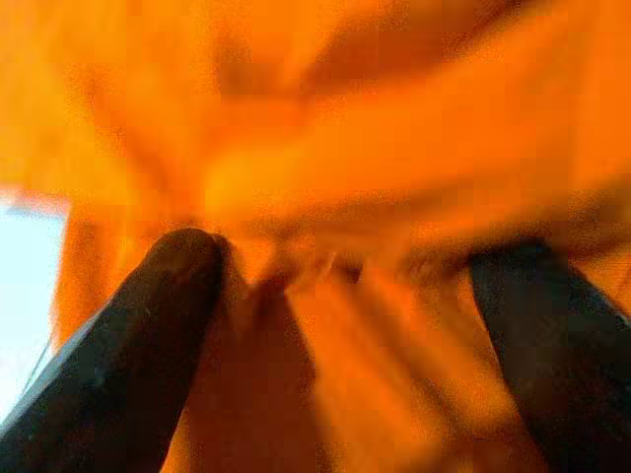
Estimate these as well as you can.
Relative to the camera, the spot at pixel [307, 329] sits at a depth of 8.7 cm.
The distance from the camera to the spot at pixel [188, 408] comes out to 8.7 cm.
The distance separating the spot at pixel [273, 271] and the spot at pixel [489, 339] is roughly 5.0 cm.
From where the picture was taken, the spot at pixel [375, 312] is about 8.8 cm away.
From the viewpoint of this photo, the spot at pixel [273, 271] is 9.5 cm away.
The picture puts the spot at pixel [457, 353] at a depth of 8.3 cm.
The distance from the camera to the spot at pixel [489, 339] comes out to 8.4 cm.
